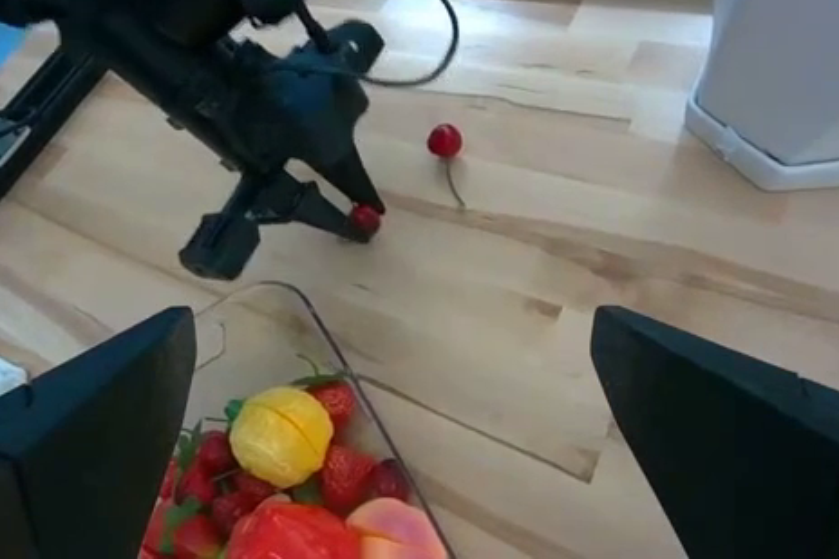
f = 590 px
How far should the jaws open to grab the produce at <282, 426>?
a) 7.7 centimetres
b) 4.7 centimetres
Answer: b
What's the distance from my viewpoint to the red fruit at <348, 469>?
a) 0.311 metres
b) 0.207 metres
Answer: a
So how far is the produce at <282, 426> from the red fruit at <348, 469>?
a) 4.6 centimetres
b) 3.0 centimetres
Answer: a
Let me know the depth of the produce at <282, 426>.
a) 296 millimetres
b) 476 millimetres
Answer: a
